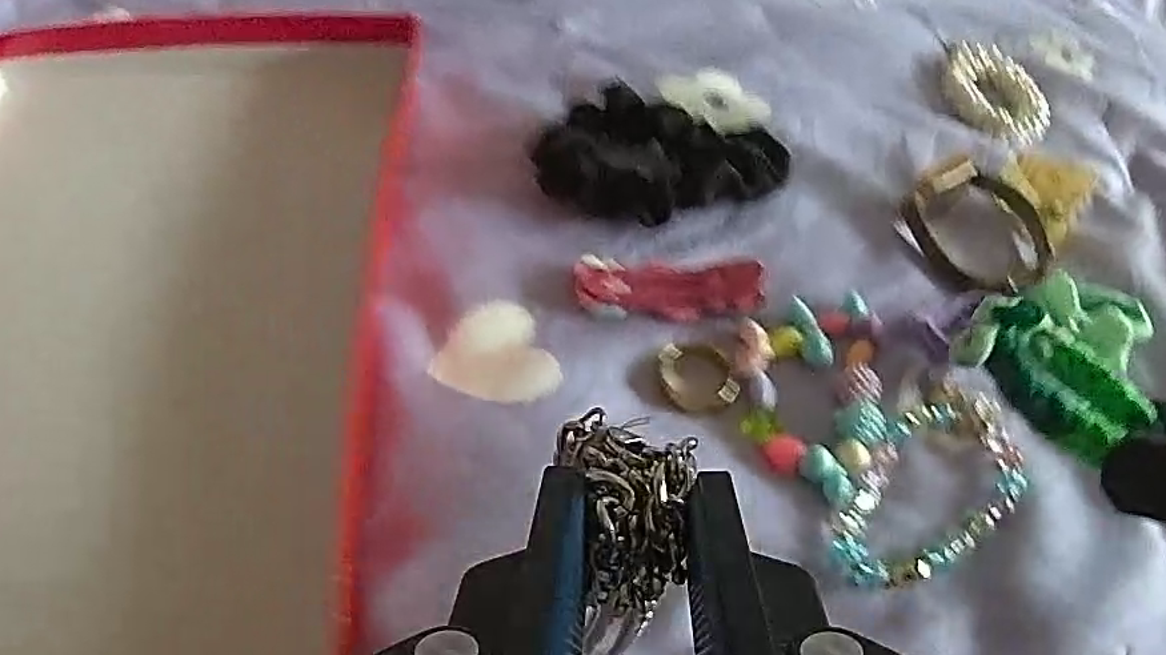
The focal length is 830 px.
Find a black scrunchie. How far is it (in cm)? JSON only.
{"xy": [658, 164], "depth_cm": 27.8}
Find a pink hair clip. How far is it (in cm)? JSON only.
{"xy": [672, 286], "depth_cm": 25.7}
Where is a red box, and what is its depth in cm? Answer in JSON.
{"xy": [45, 357], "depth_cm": 21.2}
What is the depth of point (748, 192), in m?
0.29
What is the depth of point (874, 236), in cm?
29.6
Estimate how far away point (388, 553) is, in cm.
19.2
